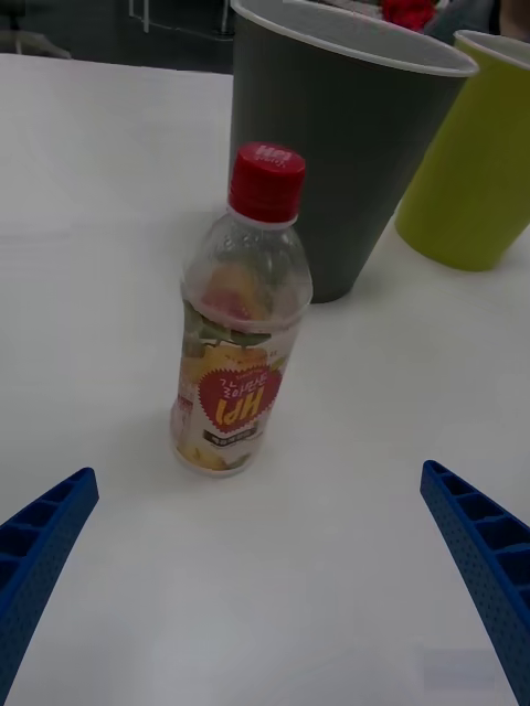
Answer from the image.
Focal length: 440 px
- Where in the image can you see a green bin?
- [469, 167]
- Where in the image can you see the gray bin?
- [337, 138]
- how wide would u say the plastic bottle is
Round it. Reply in plain English.
- That'd be about 0.06 meters.
